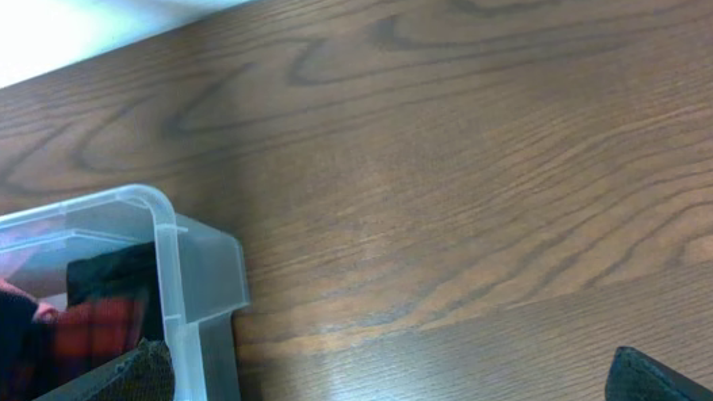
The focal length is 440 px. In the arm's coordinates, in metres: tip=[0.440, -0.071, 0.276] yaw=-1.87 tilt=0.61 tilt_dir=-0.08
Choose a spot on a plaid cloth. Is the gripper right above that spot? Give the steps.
Plaid cloth: at (91, 338)
Spot straight below the gripper: (441, 314)
Error right in the picture ≈ -0.256 m
Error up in the picture ≈ -0.016 m
Picture right, in the arm's axes = (cos(yaw), sin(yaw)) = (cos(-1.87), sin(-1.87)) = (-0.295, -0.956)
Picture up, in the arm's axes = (-sin(yaw), cos(yaw)) = (0.956, -0.295)
Move = error right · picture right + error up · picture up = -0.256 · (-0.295, -0.956) + (-0.016) · (0.956, -0.295) = (0.060, 0.249) m
New position = tip + move = (0.440, -0.071) + (0.060, 0.249) = (0.500, 0.178) m
Length of the move = √(0.060² + 0.249²) = 0.256 m
Lined up (within 0.02 m)? 0.256 ≥ 0.02, so no
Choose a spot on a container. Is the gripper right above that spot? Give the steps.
Container: at (22, 245)
Spot straight below the gripper: (441, 314)
Error right in the picture ≈ -0.292 m
Error up in the picture ≈ 0.050 m
Picture right, in the arm's axes = (cos(yaw), sin(yaw)) = (cos(-1.87), sin(-1.87)) = (-0.295, -0.956)
Picture up, in the arm's axes = (-sin(yaw), cos(yaw)) = (0.956, -0.295)
Move = error right · picture right + error up · picture up = -0.292 · (-0.295, -0.956) + 0.050 · (0.956, -0.295) = (0.134, 0.264) m
New position = tip + move = (0.440, -0.071) + (0.134, 0.264) = (0.574, 0.193) m
Length of the move = √(0.134² + 0.264²) = 0.296 m
Lined up (within 0.02 m)? 0.296 ≥ 0.02, so no
